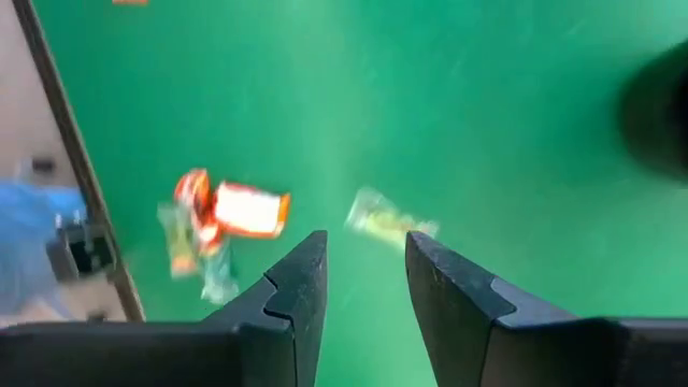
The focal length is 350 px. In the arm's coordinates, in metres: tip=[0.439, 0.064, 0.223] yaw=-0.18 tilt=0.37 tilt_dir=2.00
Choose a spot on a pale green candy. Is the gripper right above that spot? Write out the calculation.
Pale green candy: pixel (388, 221)
Going straight down, the gripper lands at: (406, 198)
Gap right in the image ≈ -0.015 m
Gap up in the image ≈ -0.021 m
Image right, in the arm's axes = (cos(yaw), sin(yaw)) = (cos(-0.18), sin(-0.18)) = (0.984, -0.179)
Image up, in the arm's axes = (-sin(yaw), cos(yaw)) = (0.179, 0.984)
Move = gap right * image right + gap up * image up = -0.015 * (0.984, -0.179) + (-0.021) * (0.179, 0.984) = (-0.019, -0.018) m
New position = tip + move = (0.439, 0.064) + (-0.019, -0.018) = (0.420, 0.046) m
Distance to move = sqrt((-0.019)^2 + (-0.018)^2) = 0.026 m
Lined up (within 0.02 m)? 0.026 >= 0.02, so no
